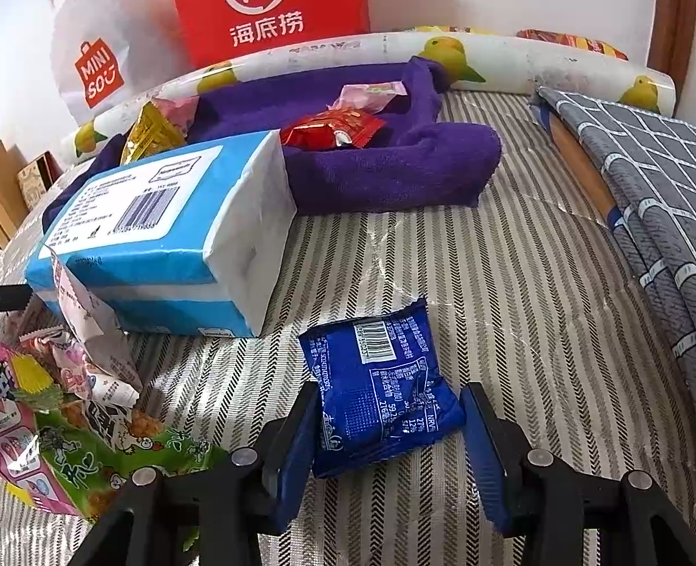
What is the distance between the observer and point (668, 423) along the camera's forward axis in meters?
0.089

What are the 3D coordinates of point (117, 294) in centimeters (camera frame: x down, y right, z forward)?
(0.4, -11.0, 13.9)

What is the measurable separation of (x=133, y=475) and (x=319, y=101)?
344 millimetres

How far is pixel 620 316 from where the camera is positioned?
0.128 metres

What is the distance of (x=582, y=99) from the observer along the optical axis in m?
0.217

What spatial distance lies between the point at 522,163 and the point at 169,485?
266 millimetres

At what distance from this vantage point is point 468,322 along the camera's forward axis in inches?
5.58

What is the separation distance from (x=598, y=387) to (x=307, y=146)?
0.234 metres

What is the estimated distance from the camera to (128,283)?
131mm

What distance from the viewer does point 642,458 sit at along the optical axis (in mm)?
85

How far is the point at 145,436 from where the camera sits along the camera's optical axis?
0.098m

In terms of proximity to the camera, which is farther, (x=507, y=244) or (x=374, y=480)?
(x=507, y=244)

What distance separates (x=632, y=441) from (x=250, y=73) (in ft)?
1.429

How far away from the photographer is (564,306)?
0.138 m

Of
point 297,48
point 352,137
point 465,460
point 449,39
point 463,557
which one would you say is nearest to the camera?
point 463,557

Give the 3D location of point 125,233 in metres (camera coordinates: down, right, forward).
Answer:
(-0.022, -0.095, 0.125)

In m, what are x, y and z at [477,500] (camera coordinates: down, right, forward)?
(0.073, 0.041, 0.094)

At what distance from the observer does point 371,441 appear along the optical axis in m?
0.099

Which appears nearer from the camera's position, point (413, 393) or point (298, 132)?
point (413, 393)

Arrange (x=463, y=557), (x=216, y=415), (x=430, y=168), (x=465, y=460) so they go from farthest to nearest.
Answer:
(x=430, y=168)
(x=216, y=415)
(x=465, y=460)
(x=463, y=557)

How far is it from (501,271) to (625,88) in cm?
33.5

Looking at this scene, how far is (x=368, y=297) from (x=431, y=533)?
103 millimetres

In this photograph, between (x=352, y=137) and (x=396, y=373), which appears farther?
(x=352, y=137)
